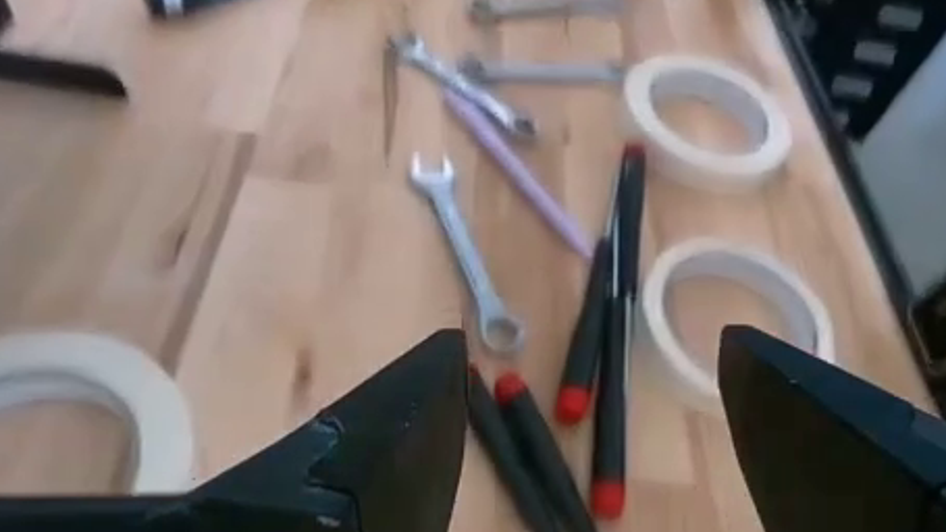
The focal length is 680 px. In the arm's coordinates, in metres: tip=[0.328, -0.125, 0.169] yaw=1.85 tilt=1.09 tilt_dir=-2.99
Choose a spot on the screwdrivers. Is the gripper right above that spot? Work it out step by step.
Screwdrivers: at (603, 289)
Spot straight below the gripper: below the picture
Gap right in the picture: about 0.063 m
Gap up in the picture: about 0.150 m
Picture right, in the arm's axes = (cos(yaw), sin(yaw)) = (cos(1.85), sin(1.85)) = (-0.276, 0.961)
Picture up, in the arm's axes = (-sin(yaw), cos(yaw)) = (-0.961, -0.276)
Move = gap right * picture right + gap up * picture up = 0.063 * (-0.276, 0.961) + 0.150 * (-0.961, -0.276) = (-0.162, 0.019) m
Goal = tip + move = (0.328, -0.125) + (-0.162, 0.019) = (0.166, -0.106) m
Length of the move = sqrt((-0.162)^2 + 0.019^2) = 0.163 m
Lined up (within 0.02 m)? 0.163 >= 0.02, so no
